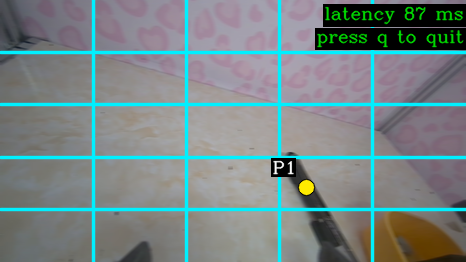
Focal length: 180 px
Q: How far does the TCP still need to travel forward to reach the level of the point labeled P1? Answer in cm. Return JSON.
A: {"answer_cm": 21.1}
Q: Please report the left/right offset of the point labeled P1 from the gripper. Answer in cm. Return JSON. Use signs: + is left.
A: {"left_cm": -14.6}
